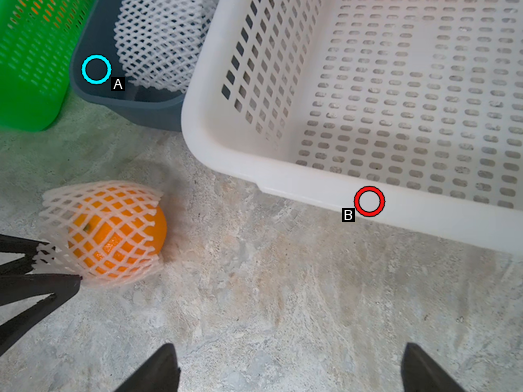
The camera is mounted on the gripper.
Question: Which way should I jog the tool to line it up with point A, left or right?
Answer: left

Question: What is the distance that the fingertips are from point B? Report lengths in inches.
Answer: ~2.7 in

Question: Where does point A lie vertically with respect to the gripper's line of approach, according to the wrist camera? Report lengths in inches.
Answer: 3.1 in up

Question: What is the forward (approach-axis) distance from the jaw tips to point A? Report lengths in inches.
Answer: ~9.4 in

